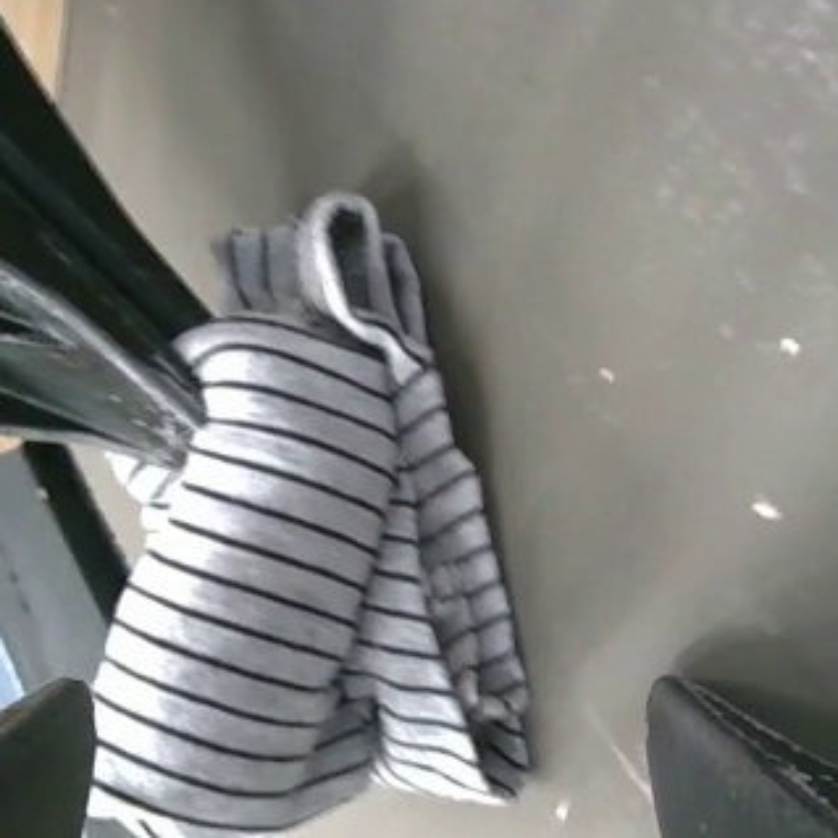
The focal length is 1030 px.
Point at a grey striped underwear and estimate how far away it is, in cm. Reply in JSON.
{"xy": [313, 631], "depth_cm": 16.4}
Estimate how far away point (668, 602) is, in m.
0.147
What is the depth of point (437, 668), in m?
0.168
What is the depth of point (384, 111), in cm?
16.9
